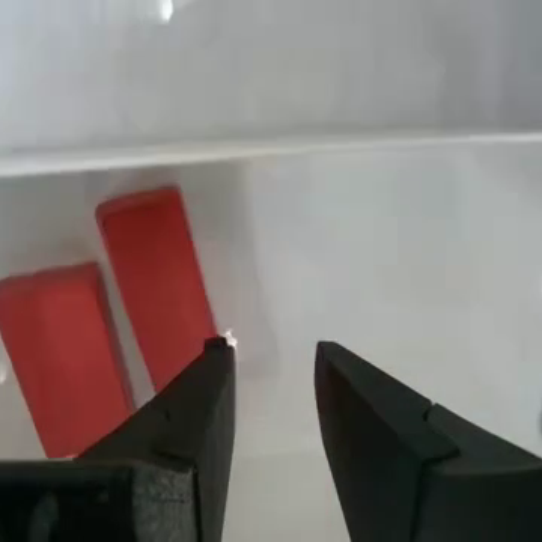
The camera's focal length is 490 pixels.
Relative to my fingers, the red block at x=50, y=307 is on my left.
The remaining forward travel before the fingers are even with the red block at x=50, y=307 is 33 mm.
